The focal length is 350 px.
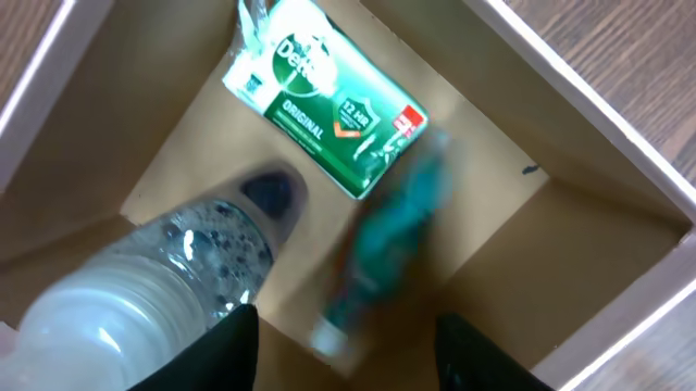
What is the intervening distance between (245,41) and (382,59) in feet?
0.230

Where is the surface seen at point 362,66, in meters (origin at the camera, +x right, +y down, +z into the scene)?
(0.006, -0.060, 0.162)

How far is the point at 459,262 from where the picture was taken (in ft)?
0.699

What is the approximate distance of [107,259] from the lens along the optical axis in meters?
0.097

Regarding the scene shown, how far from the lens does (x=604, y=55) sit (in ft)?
0.597

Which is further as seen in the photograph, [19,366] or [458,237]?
[458,237]

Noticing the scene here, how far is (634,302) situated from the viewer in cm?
11.2

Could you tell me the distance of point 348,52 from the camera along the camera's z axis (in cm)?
16.1

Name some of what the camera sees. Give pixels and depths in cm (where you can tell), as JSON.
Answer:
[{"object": "clear bottle", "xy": [143, 284]}, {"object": "blurred teal tube", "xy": [393, 235], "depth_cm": 21.1}, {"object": "green soap packet", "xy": [321, 98], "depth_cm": 16.3}]

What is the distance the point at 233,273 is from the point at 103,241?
0.413 ft

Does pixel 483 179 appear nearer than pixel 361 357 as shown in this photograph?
Yes

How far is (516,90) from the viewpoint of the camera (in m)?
0.120

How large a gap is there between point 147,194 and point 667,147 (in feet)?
0.976

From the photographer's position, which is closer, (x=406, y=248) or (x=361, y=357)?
(x=406, y=248)

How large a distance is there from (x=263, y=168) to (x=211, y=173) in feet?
0.105

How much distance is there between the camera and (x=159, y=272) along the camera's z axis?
98 millimetres

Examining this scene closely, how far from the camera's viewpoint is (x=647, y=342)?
0.727 feet

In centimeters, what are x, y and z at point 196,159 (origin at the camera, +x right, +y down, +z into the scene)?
(-8.9, -2.2, 20.4)
